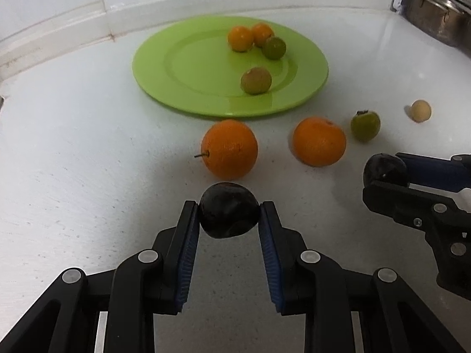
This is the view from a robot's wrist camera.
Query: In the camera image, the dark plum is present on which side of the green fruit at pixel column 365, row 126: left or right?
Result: Left
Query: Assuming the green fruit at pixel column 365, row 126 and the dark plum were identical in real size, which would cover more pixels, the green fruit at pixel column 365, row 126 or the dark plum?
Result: The dark plum
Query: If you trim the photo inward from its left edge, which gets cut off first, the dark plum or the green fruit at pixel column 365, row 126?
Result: The dark plum
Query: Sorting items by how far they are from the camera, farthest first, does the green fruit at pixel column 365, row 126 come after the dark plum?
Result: No
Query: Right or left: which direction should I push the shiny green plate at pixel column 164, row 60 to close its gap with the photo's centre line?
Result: Right
